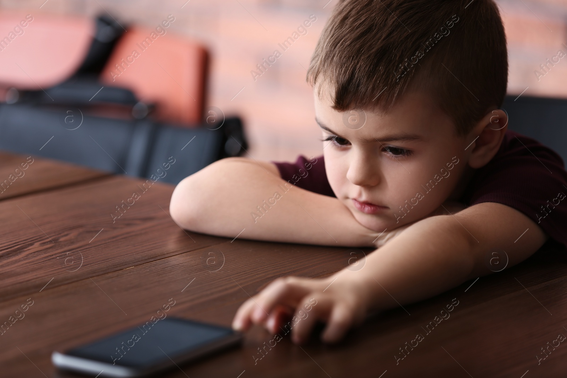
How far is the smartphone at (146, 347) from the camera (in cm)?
105.0
